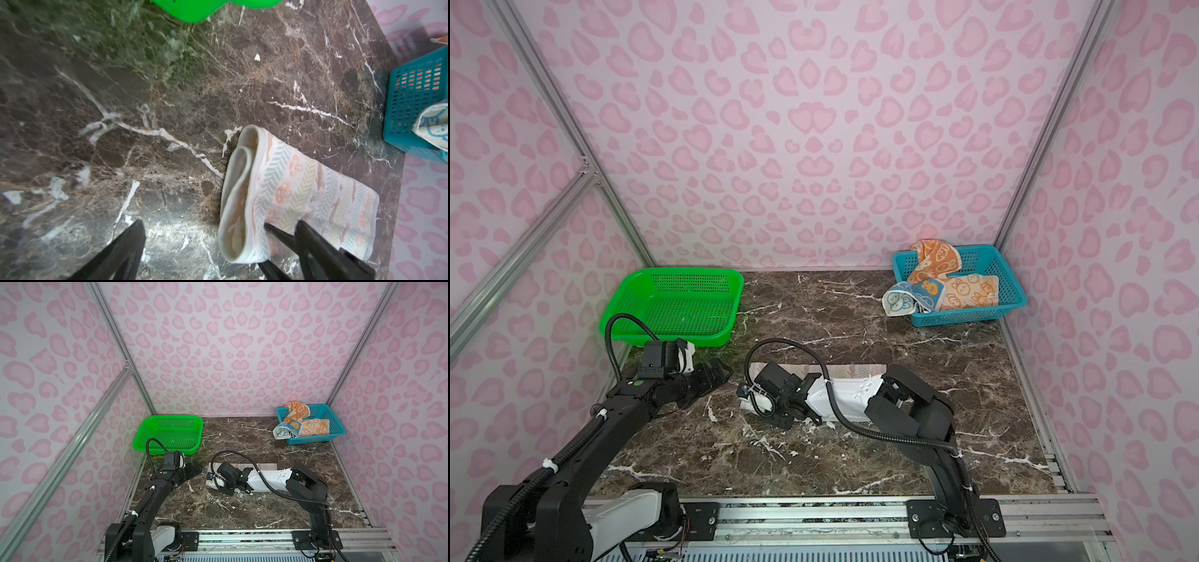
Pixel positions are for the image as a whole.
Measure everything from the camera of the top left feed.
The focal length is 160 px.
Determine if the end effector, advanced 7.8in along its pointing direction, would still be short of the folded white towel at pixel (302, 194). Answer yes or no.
No.
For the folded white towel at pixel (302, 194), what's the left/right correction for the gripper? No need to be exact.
That's 5in to the right.
